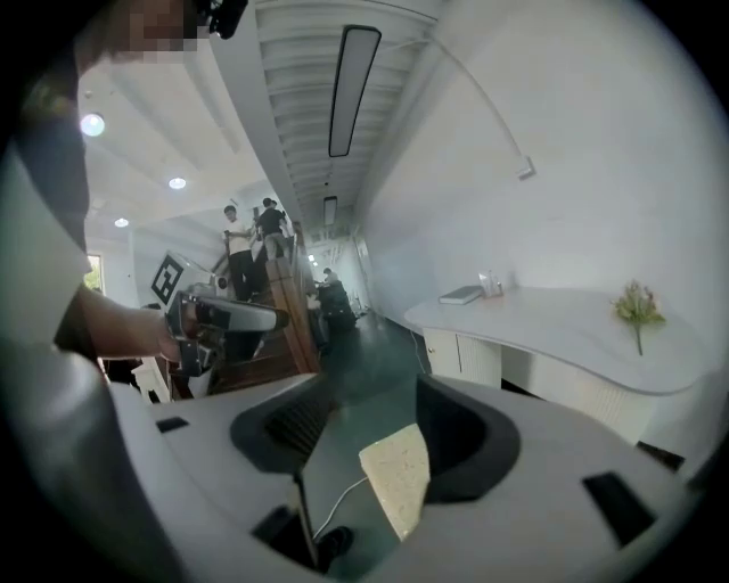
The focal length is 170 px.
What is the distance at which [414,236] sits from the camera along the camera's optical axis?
1684mm

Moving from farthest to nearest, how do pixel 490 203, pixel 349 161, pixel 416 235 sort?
pixel 349 161, pixel 416 235, pixel 490 203

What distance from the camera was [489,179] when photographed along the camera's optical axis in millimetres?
742

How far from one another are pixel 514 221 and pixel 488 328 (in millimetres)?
612

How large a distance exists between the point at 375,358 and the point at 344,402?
2.597 feet

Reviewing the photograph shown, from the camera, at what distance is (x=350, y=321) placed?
3.451 m

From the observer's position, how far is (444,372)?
783 mm

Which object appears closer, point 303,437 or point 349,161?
point 303,437

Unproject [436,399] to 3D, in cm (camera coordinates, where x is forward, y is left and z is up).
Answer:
(8.0, -3.7, -5.9)

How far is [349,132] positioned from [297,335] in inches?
69.21

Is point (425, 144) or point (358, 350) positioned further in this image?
point (358, 350)

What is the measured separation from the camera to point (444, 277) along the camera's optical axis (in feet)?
4.588

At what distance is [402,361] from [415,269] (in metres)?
1.046

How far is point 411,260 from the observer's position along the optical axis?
1.858 m

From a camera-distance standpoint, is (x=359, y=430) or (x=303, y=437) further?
(x=359, y=430)

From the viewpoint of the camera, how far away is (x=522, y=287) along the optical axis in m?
0.751

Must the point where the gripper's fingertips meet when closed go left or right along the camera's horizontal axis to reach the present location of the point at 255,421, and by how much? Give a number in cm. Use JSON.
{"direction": "left", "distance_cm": 3.6}

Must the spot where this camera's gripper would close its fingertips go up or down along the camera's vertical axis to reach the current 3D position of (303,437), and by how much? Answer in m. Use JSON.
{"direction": "down", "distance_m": 0.030}

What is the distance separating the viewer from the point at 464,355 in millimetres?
691

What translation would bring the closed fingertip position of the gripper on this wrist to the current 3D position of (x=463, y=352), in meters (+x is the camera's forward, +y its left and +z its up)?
(0.583, -0.433, -0.227)

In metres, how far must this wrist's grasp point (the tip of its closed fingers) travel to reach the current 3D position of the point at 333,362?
2.316

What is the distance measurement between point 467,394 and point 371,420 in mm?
1390

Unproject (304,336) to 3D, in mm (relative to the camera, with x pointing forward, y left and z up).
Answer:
(1300, 505, -370)

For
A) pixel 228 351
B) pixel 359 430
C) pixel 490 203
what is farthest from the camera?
pixel 359 430

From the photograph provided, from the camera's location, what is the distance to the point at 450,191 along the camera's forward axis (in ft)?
3.438

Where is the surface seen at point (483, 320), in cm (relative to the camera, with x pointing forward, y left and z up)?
(60.8, -46.2, -12.2)

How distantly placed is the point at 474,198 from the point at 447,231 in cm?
35.4
